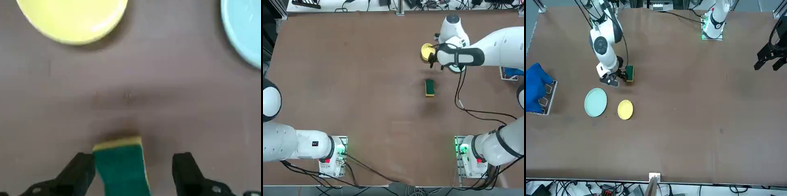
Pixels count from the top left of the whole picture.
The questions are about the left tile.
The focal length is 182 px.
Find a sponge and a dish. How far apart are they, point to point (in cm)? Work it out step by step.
Sponge: pixel (122, 170), depth: about 25.0 cm
Dish: pixel (72, 10), depth: about 22.5 cm
Offset in the image plane: about 21.7 cm
Depth offset = 25.0 - 22.5 = 2.5 cm
Total distance = sqrt(offset in the image plane^2 + depth offset^2) = sqrt(21.7^2 + 2.5^2) = 21.8 cm
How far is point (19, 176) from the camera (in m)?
0.277
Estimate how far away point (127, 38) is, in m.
0.243
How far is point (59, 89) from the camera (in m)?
0.253
